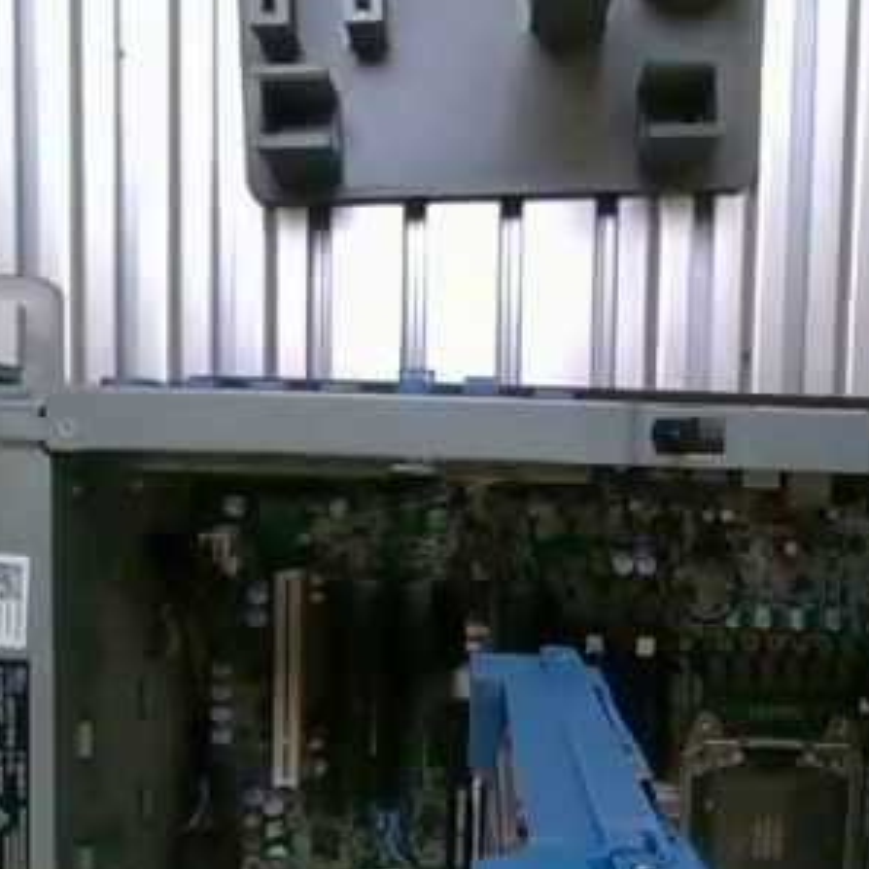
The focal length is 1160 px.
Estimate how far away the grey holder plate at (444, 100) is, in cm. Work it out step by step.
True size ≈ 20.7 cm
Opposite edges: (243, 42), (759, 42)
Apparent size = 759 - 243 = 516 px
Distance = focal length · true size / apparent size = 1160 · 20.7 / 516 = 46.5 cm
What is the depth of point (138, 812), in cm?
40.0
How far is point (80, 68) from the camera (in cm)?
46.6
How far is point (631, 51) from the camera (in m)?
0.46
